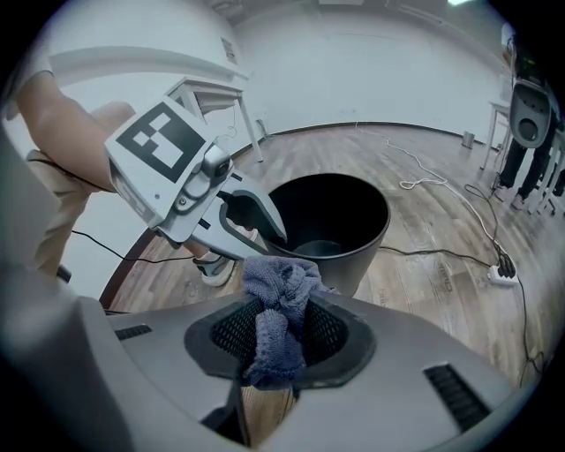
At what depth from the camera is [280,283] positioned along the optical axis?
9.6 cm

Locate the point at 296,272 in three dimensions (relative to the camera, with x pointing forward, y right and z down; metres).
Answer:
(0.101, 0.012, 0.039)

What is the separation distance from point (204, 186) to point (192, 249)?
1.027ft

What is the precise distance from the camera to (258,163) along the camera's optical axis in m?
1.39

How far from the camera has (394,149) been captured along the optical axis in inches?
39.11

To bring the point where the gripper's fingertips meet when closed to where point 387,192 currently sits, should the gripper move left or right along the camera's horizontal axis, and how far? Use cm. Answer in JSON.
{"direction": "right", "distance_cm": 54.6}

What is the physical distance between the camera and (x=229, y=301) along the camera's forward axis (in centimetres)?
7.9

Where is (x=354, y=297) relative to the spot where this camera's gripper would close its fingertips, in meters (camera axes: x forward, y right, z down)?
(0.192, 0.201, 0.141)

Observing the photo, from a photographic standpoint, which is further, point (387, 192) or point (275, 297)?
point (387, 192)

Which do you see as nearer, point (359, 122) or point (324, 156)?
point (324, 156)

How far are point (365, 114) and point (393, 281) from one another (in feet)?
11.54

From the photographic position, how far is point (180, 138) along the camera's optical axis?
3.10 inches

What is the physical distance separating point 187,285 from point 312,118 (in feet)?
11.20

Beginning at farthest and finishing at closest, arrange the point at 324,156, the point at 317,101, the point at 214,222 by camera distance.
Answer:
1. the point at 317,101
2. the point at 324,156
3. the point at 214,222

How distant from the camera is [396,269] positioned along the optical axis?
12.27 inches

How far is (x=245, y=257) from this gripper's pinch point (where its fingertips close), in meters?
0.05

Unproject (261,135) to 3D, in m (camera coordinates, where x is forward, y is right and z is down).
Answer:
(2.683, -0.432, -1.993)

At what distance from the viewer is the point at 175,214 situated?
0.10m

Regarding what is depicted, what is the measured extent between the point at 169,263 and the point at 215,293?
0.37 meters

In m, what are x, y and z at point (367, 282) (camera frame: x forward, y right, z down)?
(0.317, 0.243, 0.164)

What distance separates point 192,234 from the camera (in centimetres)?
10.6

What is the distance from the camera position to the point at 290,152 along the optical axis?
1.46m

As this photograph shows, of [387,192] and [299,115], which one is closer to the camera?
[387,192]

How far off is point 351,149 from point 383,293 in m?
1.33

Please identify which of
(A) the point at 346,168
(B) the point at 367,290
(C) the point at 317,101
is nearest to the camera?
(B) the point at 367,290

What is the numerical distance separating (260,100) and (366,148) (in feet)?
8.48

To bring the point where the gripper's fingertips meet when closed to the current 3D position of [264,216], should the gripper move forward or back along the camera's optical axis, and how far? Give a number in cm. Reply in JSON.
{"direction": "forward", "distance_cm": 6.1}
